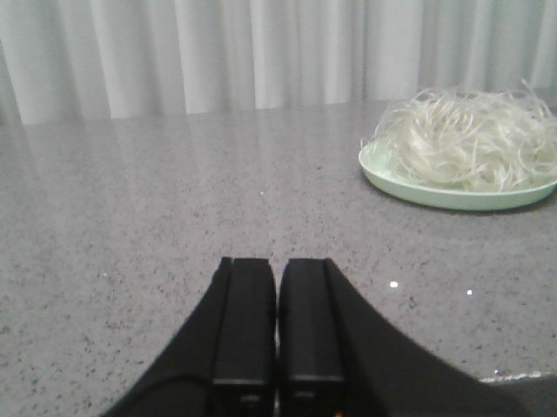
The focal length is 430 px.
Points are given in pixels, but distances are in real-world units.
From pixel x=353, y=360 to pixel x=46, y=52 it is 31.7 inches.
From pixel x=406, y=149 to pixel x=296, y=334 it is 12.9 inches.
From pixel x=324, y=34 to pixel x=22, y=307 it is 25.3 inches.
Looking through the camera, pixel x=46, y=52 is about 28.3 inches away.
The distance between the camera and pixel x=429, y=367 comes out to 2.7 inches.
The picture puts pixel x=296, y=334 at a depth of 3.4 inches.
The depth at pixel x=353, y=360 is 2.9 inches.
